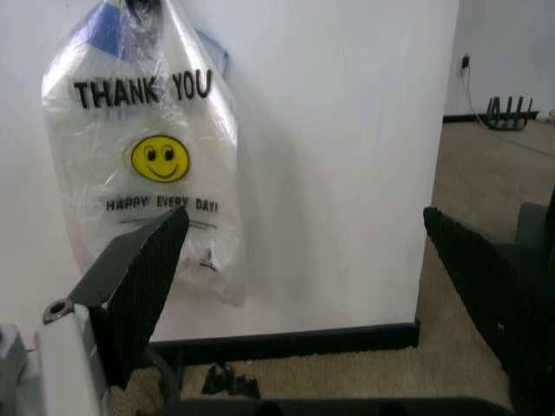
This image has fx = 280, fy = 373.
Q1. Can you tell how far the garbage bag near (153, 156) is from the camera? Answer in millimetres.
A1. The camera is 476 millimetres from the garbage bag near (153, 156).

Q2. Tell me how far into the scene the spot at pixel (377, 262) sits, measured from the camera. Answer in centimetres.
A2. Estimated at 61.8 centimetres.

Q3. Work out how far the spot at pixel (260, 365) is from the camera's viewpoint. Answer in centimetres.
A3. Close to 67.9 centimetres.

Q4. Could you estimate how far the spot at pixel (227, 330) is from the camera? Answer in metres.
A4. It's about 0.686 metres away.

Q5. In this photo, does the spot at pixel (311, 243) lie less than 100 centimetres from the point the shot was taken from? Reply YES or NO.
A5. YES

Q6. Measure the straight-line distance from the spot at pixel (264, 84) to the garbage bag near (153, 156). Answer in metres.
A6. ~0.213 metres

